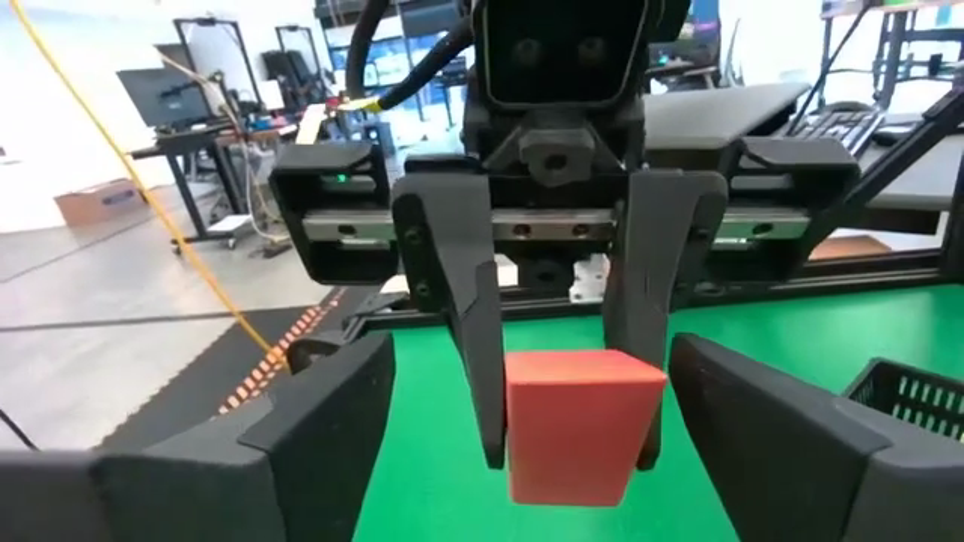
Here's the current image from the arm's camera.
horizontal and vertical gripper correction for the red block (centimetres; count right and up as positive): [1.1, -1.0]
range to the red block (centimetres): 10.3
